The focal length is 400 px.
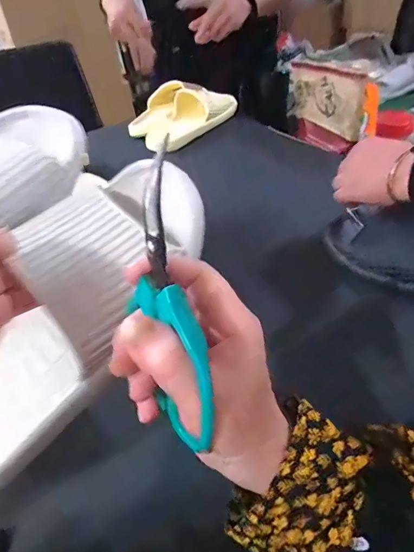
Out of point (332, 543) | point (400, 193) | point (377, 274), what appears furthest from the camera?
point (377, 274)

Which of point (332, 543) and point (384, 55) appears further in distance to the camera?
point (384, 55)

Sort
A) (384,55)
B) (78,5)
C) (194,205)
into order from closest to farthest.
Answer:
1. (194,205)
2. (78,5)
3. (384,55)

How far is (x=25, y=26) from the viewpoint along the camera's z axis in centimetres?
172.6

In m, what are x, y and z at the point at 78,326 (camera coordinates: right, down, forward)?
(-0.083, 0.032, 0.256)

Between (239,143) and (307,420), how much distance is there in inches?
31.88

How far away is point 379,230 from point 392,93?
1.167 meters

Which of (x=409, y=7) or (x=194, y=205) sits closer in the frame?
(x=194, y=205)

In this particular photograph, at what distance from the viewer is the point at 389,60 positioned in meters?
2.133

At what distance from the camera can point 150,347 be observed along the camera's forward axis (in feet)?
0.602

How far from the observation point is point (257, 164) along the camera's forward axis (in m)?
0.909

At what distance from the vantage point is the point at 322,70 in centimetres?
75.9

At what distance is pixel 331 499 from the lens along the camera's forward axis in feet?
0.674

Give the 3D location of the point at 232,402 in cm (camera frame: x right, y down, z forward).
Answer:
(1.2, 6.2, 19.4)

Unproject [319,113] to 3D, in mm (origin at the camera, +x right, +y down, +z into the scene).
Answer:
(236, -339, 827)

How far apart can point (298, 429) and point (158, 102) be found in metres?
0.933

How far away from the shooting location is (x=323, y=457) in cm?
20.7

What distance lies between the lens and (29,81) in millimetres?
1111

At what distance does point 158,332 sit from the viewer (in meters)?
0.185

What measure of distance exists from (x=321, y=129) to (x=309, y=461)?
2.566 ft

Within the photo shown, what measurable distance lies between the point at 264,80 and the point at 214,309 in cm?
90.9

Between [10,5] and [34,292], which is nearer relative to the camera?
[34,292]

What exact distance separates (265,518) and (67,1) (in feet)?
6.712
